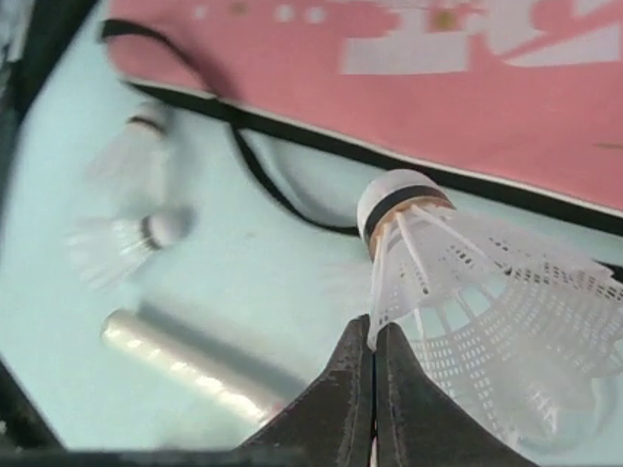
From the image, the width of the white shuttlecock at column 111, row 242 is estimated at 4.3 cm.
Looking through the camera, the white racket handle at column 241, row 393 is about 42.3 cm away.
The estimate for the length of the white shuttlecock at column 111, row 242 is 7.4 cm.
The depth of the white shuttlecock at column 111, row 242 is 46.7 cm.
